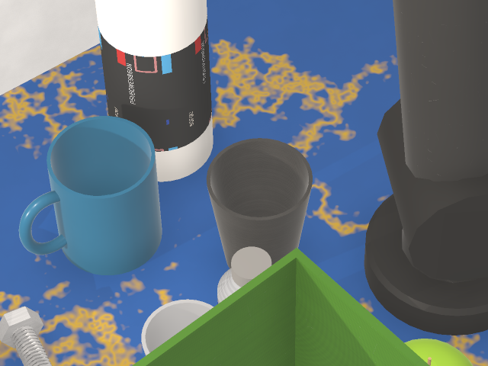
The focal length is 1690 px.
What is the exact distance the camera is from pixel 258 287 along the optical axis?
116.9cm

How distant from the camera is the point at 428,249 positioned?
49.59 inches

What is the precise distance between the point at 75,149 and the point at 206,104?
11.8cm

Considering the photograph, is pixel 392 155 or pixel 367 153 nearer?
pixel 392 155

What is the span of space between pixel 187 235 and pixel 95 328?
0.117 m

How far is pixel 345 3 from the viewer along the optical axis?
157.7 cm

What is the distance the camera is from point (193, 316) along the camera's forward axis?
127.8 cm

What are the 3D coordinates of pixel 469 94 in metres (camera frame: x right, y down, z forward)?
(0.154, -0.060, 1.157)

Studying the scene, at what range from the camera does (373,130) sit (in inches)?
58.18

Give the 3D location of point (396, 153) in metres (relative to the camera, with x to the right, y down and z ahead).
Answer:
(0.116, -0.022, 1.281)

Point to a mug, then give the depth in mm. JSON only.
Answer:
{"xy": [105, 219], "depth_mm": 1326}

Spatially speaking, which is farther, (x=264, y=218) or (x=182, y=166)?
(x=182, y=166)

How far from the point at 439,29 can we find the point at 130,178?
388 mm

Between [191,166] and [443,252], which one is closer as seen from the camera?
[443,252]

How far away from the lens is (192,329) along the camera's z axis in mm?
1143

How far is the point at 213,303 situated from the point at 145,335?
4.91 inches

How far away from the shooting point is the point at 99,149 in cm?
138.6

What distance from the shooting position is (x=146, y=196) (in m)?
1.332
